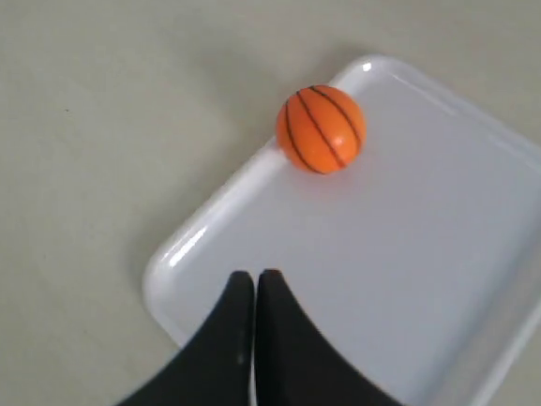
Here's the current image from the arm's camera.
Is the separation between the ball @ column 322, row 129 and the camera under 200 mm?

No.

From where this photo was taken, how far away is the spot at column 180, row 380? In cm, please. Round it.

7 cm.

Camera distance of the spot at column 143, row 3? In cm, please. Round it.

40 cm.

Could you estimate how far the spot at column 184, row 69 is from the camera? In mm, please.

369 mm.

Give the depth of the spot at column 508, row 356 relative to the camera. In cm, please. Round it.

28 cm.

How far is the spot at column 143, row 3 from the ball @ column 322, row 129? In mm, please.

228 mm.

